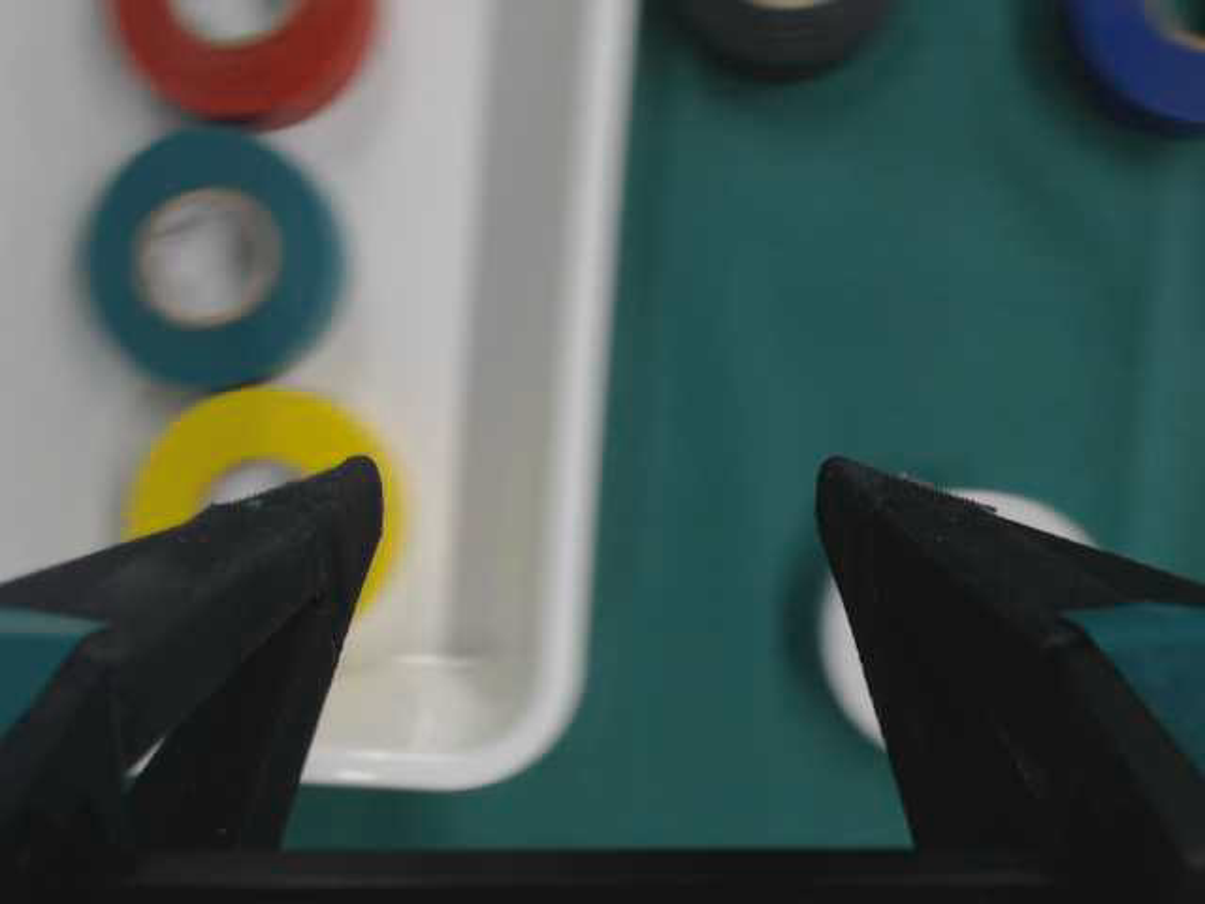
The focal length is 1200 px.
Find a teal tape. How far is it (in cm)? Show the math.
Location: (245, 349)
Opposite edges: (122, 170), (302, 350)
Size in the image = sqrt((302 - 122)^2 + (350 - 170)^2) = 255 px
True size ≈ 7.2 cm
Depth = focal length * true size / size in the image = 1200 * 7.2 / 255 = 33.9 cm
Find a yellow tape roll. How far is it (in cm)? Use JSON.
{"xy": [298, 432], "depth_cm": 33.3}
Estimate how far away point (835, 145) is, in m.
0.347
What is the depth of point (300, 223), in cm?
33.1
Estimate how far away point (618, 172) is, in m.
0.351
